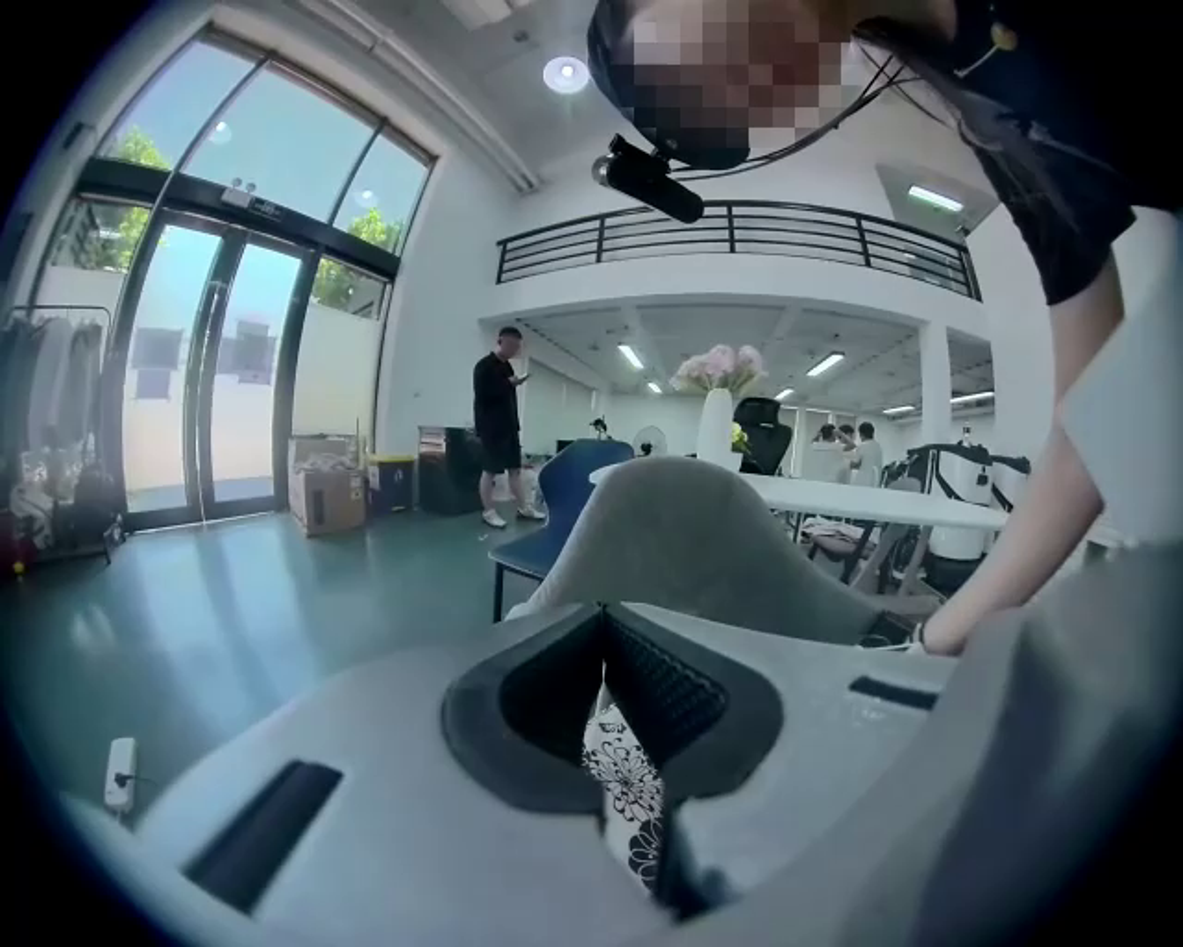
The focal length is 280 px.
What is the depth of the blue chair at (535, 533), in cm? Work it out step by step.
Physical size: about 73.3 cm
Endpoints: (494, 590), (604, 439)
Size in pixels = sqrt((604 - 494)^2 + (590 - 439)^2) = 187 px
Distance from the camera = focal length * physical size / size in pixels = 280 * 73.3 / 187 = 109.8 cm
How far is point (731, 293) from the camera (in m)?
2.226
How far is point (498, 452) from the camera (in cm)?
228.1
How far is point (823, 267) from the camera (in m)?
1.848
